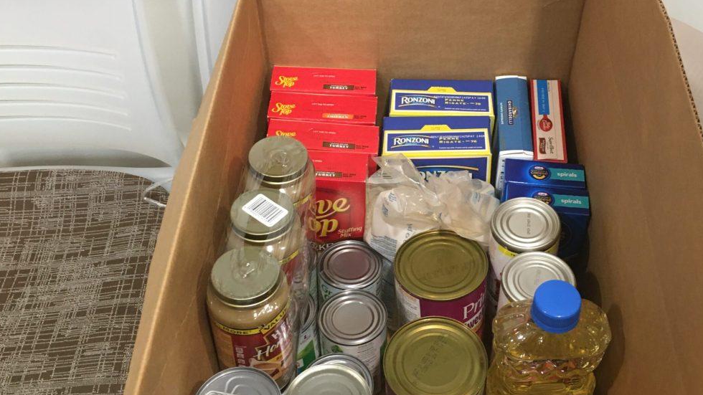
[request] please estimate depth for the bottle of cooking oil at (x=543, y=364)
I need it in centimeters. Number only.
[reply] 103.7
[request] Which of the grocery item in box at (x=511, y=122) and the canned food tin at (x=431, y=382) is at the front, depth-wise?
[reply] canned food tin
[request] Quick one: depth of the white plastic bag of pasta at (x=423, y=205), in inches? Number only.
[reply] 46.2
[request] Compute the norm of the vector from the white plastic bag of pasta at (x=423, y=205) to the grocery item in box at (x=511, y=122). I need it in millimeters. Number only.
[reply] 168
